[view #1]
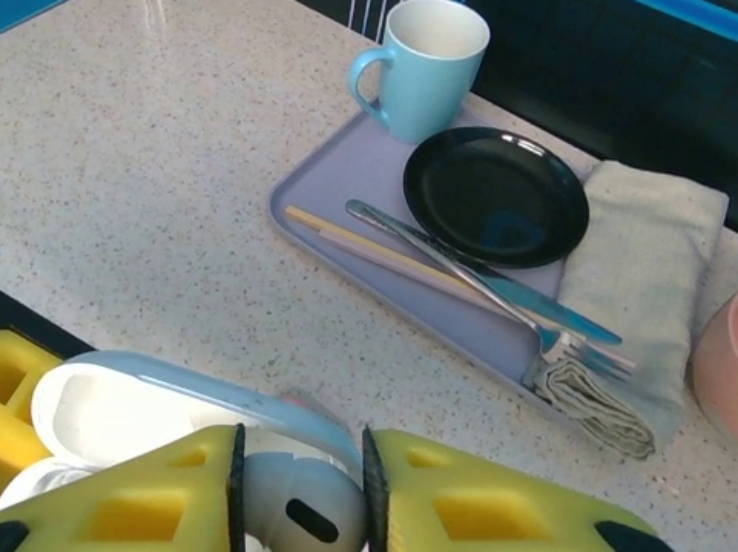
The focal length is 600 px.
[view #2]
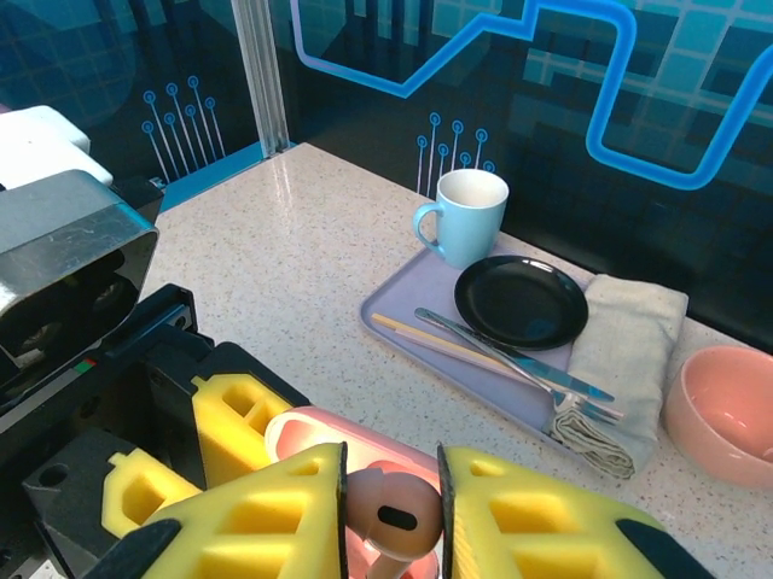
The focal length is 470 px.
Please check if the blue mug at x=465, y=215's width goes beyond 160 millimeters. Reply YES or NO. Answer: NO.
